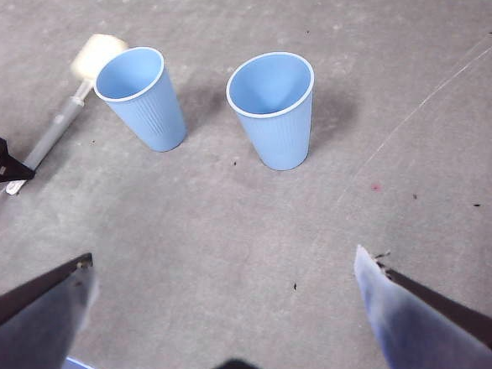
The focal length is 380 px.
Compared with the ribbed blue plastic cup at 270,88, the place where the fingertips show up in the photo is lower.
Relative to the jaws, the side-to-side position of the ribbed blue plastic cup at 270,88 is 4.4 cm right.
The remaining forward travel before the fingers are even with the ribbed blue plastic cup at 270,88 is 29.9 cm.
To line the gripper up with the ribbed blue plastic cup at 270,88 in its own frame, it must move 2.9 cm up.
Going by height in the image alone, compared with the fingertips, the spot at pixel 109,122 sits higher.
